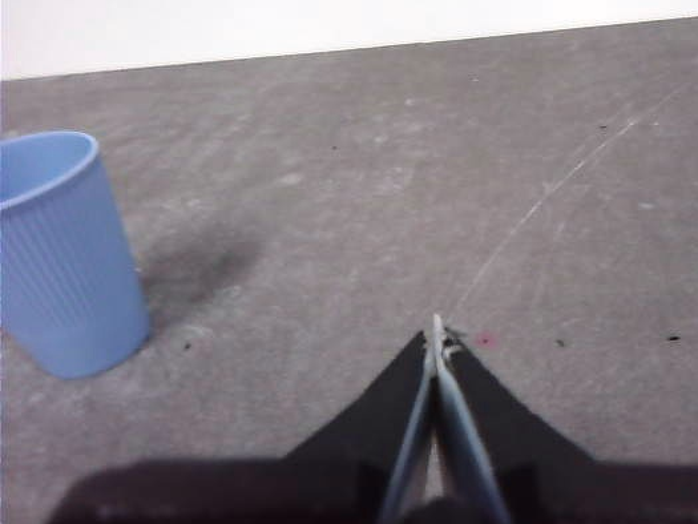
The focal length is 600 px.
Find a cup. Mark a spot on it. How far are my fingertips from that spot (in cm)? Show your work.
Where the fingertips would meet: at (435, 345), depth ≈ 13.4 cm
Cup: at (59, 256), depth ≈ 26.7 cm
Ahead = object depth - fingertip depth = 26.7 - 13.4 = 13.3 cm
Right of the fingertips ≈ -16.7 cm
Down from the fingertips ≈ -1.4 cm
Straight-line distance = √(ahead² + right² + down²) = √(13.3² + (-16.7)² + (-1.4)²) = 21.4 cm
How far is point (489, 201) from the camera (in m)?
0.406
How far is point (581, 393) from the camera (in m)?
0.264
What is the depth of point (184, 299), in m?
0.354
